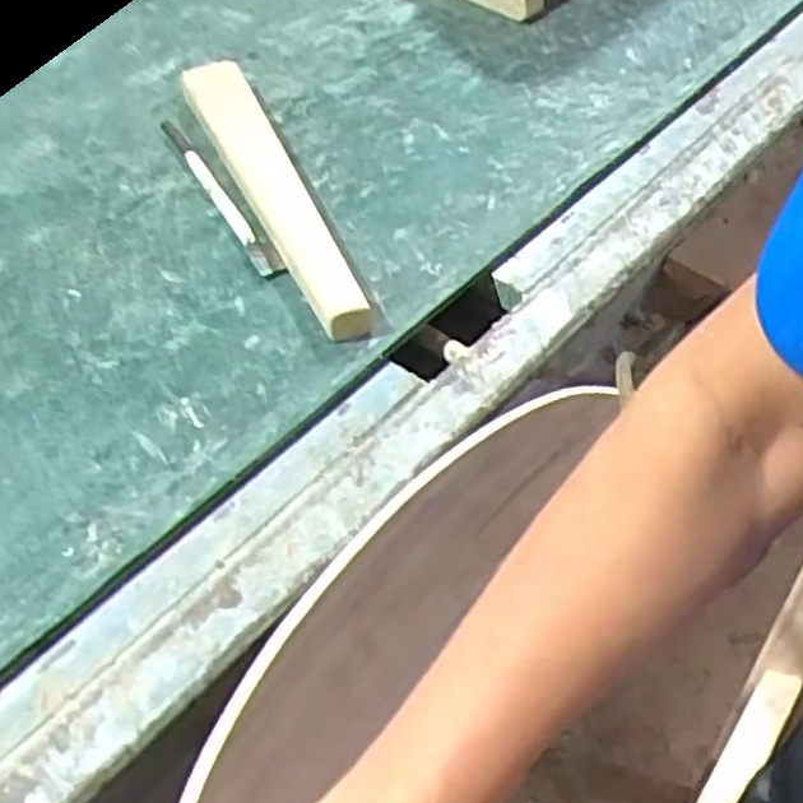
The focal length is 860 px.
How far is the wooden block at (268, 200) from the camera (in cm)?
65.7
